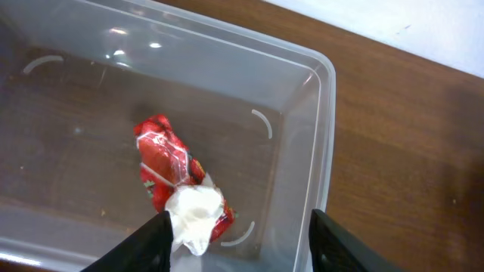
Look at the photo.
Lining my fingers up with the tub at column 303, row 129 takes a sideways move of fifty-three millimetres right.
Horizontally, the crumpled red wrapper at column 163, row 154 is offset from the gripper to the left.
